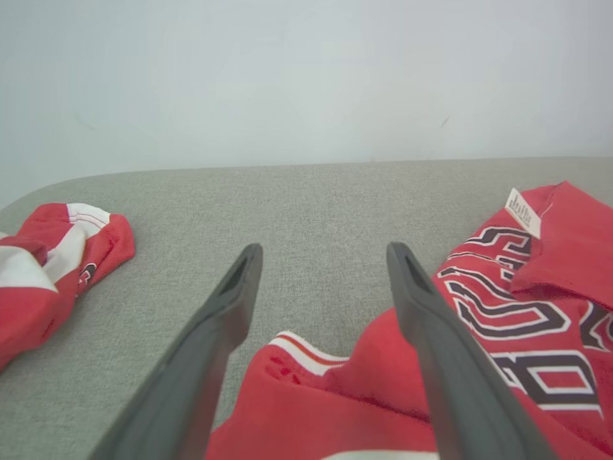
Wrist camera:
closest between the spot at pixel <560, 118> and the spot at pixel <57, 412>: spot at pixel <57, 412>
closest between the spot at pixel <570, 246> and the spot at pixel <579, 366>: spot at pixel <579, 366>
closest between the spot at pixel <103, 345> and the spot at pixel <363, 193>: spot at pixel <103, 345>
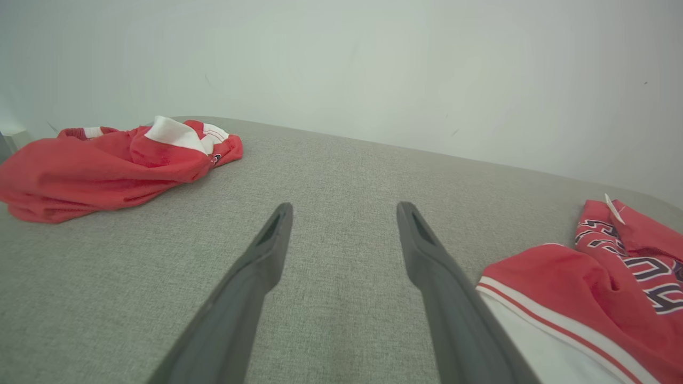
closest between the spot at pixel <328, 216> and the spot at pixel <168, 114>: spot at pixel <328, 216>
closest between the spot at pixel <459, 69> and the spot at pixel <185, 207>: spot at pixel <185, 207>
closest between the spot at pixel <174, 183> and the spot at pixel <244, 321>: spot at pixel <244, 321>
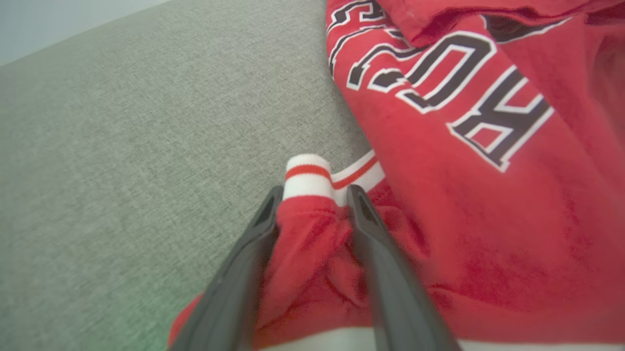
closest between the spot at pixel <155, 149> and the spot at pixel <517, 191>: spot at pixel <517, 191>
